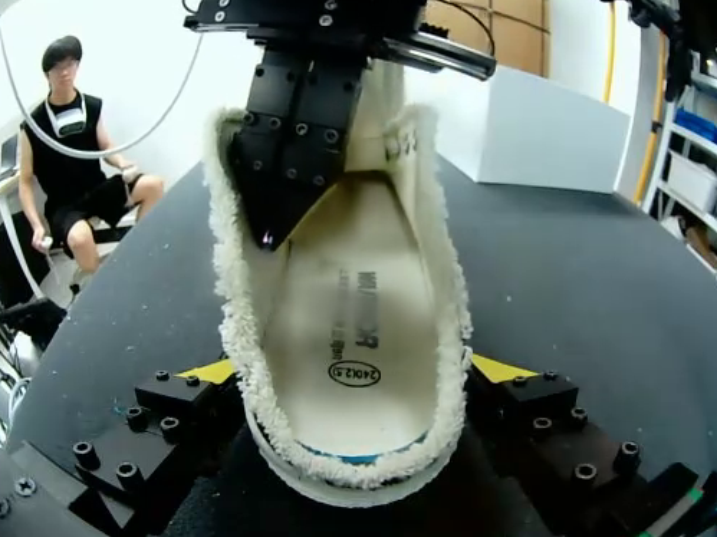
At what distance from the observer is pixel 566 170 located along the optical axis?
0.329 metres

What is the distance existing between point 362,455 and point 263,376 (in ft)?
0.113

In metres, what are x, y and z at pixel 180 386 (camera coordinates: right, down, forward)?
(-0.049, 0.033, 0.069)

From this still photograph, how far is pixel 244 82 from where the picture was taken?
1.213 meters

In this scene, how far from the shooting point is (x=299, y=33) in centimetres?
8.3

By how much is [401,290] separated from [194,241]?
0.539ft

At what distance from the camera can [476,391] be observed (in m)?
0.088

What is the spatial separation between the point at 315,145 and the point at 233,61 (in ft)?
5.021

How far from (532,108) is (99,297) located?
44.9 cm

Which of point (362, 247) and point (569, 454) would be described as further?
point (362, 247)

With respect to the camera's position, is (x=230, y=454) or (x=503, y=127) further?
(x=503, y=127)

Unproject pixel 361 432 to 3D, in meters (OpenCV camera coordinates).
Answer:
(0.001, 0.047, 0.078)

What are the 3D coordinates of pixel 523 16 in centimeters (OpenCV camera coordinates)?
(84.8, -125.8, 95.8)

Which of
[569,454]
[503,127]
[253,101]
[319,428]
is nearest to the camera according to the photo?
[569,454]

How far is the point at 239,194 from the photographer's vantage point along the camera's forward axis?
11.9 cm

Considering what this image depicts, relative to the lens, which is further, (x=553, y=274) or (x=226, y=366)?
(x=553, y=274)

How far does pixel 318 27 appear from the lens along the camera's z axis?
8.1 centimetres

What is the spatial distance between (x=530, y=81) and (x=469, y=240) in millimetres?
220

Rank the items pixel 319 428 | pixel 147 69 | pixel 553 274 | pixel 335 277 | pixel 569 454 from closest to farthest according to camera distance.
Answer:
pixel 569 454 < pixel 319 428 < pixel 335 277 < pixel 553 274 < pixel 147 69

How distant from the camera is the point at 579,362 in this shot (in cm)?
12.5

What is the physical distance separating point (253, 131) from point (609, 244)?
1.054ft

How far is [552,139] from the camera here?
0.986ft

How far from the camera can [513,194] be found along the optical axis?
30.7 centimetres
